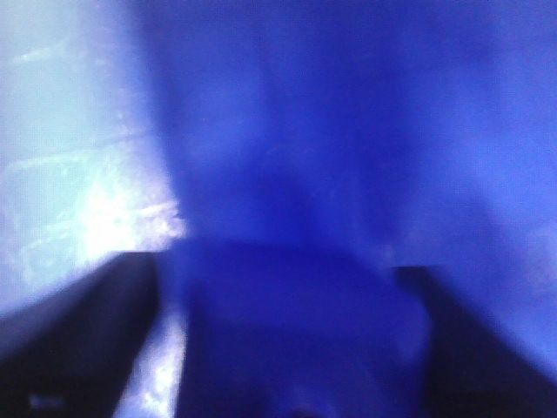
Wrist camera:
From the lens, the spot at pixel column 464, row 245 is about 14.4 cm away.
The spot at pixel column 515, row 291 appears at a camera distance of 14.3 cm.
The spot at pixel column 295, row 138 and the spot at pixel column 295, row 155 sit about 0.6 cm from each other.
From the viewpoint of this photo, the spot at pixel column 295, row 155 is 14.5 cm away.
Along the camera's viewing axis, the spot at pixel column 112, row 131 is 14.4 cm out.
